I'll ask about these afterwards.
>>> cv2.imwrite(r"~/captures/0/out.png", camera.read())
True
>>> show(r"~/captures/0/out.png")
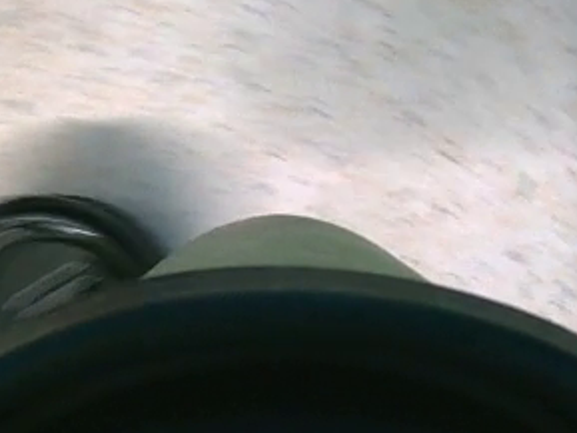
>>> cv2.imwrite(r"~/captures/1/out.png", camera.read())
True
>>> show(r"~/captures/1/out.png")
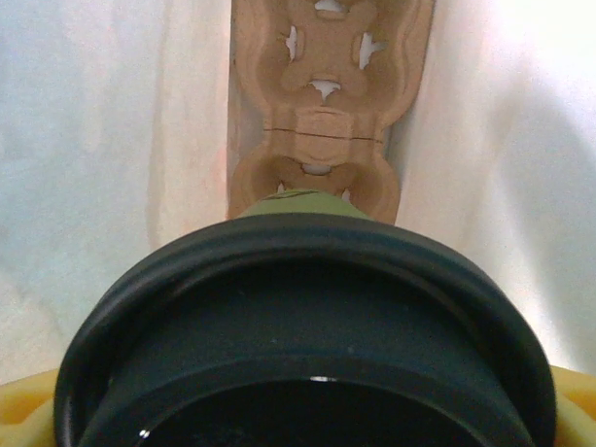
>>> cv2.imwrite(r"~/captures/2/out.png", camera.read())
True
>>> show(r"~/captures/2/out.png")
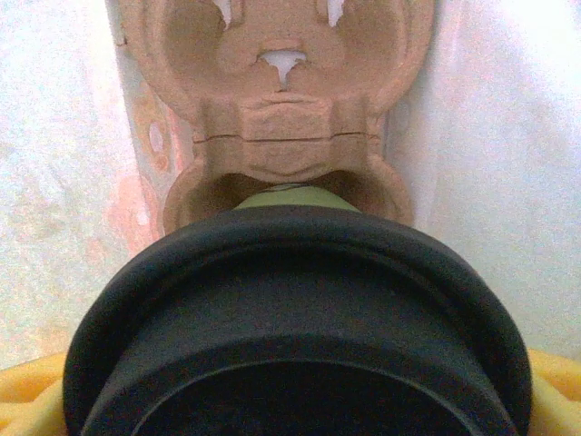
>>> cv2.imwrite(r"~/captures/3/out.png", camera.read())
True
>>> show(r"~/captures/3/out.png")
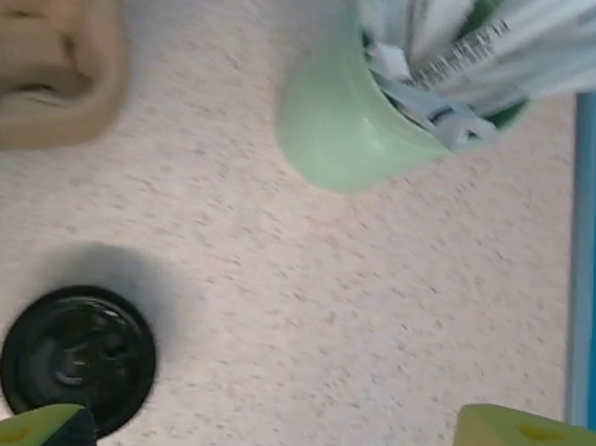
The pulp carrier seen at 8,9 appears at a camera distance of 31.6 centimetres.
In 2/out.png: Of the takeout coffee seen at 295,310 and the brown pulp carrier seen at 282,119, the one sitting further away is the brown pulp carrier.
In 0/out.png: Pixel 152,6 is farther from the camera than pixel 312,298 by 24.3 centimetres.
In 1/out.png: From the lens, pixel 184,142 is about 26.2 centimetres away.
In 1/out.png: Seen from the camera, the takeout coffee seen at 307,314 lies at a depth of 5.9 centimetres.
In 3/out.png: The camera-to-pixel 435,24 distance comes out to 31.7 centimetres.
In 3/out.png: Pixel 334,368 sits 42.3 centimetres from the camera.
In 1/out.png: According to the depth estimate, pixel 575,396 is 6.8 centimetres from the camera.
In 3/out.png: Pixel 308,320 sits 42.1 centimetres from the camera.
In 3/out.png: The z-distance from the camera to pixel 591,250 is 50.3 centimetres.
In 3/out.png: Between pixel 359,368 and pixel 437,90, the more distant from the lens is pixel 359,368.
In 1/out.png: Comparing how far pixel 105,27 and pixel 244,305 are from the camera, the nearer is pixel 244,305.
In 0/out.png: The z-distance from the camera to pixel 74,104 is 30.2 centimetres.
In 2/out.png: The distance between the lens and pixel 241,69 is 15.2 centimetres.
